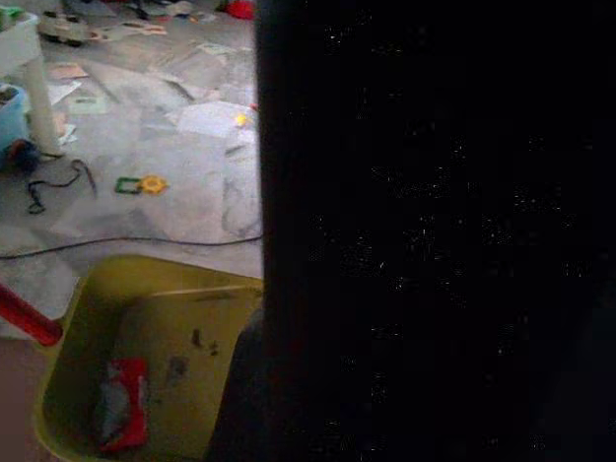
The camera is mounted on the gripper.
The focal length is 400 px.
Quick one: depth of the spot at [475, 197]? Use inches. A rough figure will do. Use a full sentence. From the viewpoint of this photo, the spot at [475, 197] is 2in away.
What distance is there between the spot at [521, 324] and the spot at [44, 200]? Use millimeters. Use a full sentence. As the crow flies, the spot at [521, 324] to the spot at [44, 200] is 1265mm.
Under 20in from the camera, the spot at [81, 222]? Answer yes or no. No.
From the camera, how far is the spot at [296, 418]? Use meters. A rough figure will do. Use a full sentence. The depth of the spot at [296, 418] is 0.06m.
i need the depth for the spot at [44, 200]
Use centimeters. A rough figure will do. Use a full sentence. The distance between the lens and the spot at [44, 200] is 108cm.
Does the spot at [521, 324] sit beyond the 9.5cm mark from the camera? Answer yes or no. No.
